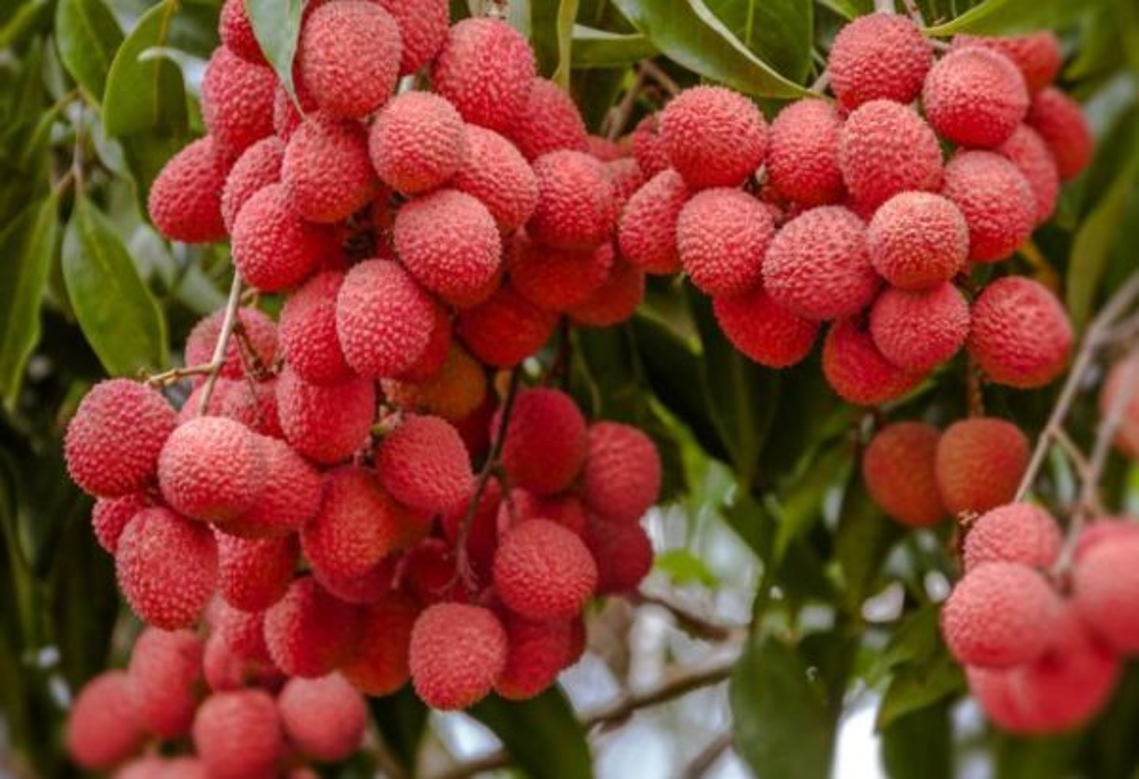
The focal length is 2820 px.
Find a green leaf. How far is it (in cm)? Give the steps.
Position in the image: (111, 295)
Endpoints: (76, 202), (141, 367)
Apparent size = √((141 - 76)² + (367 - 202)²) = 177 px
Real size ≈ 6.6 cm
Depth = focal length × real size / apparent size = 2820 × 6.6 / 177 = 105.2 cm
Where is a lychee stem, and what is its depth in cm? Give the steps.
Position in the image: (483, 483)
Endpoints: (452, 589), (519, 367)
Apparent size = √((519 - 452)² + (589 - 367)²) = 232 px
Real size ≈ 7.9 cm
Depth = focal length × real size / apparent size = 2820 × 7.9 / 232 = 96.0 cm
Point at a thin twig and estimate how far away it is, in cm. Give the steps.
Position in the image: (223, 342)
Endpoints: (202, 413), (240, 274)
Apparent size = √((240 - 202)² + (413 - 274)²) = 144 px
Real size ≈ 4.5 cm
Depth = focal length × real size / apparent size = 2820 × 4.5 / 144 = 88.1 cm
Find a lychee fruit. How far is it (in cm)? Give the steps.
Position in the image: (1001, 616)
Endpoints: (942, 633), (1062, 601)
Apparent size = √((1062 - 942)² + (633 - 601)²) = 124 px
Real size ≈ 3.0 cm
Depth = focal length × real size / apparent size = 2820 × 3.0 / 124 = 68.2 cm
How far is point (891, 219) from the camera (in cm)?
82.7
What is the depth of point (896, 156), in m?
0.838
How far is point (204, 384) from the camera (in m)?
0.896
